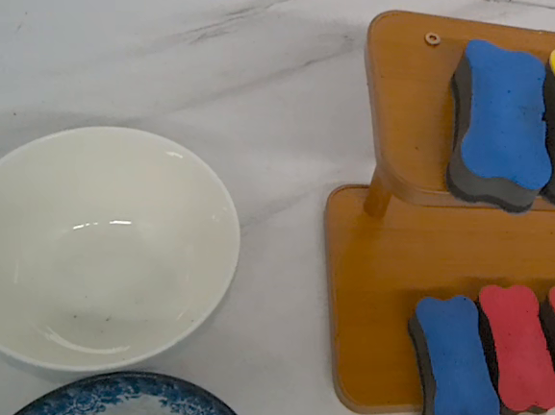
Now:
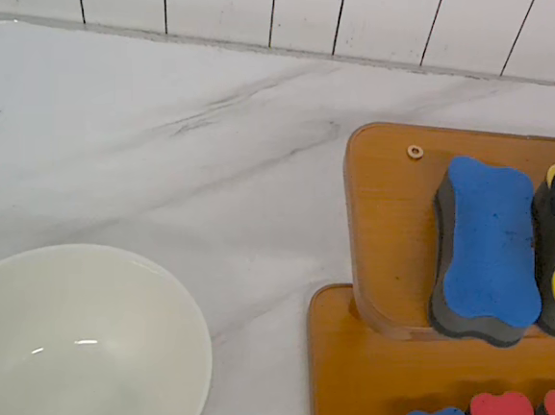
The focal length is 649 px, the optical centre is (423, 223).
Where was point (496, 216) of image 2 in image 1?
[510, 92]
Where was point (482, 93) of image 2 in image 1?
[492, 14]
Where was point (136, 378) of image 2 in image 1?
[165, 258]
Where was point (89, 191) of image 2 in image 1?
[115, 91]
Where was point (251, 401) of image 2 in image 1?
[272, 287]
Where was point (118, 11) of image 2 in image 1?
out of view
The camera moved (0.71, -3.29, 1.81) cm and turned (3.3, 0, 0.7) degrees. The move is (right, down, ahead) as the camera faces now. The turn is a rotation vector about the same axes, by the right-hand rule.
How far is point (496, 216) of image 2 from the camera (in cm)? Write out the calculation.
Match in image 1: (510, 92)
Lens distortion: small, but non-square pixels can throw off triangulation
Depth by eye ≈ 25.0 cm
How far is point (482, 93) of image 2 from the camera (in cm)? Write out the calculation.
Match in image 1: (492, 14)
Lens distortion: small, but non-square pixels can throw off triangulation
Depth by eye ≈ 53.7 cm
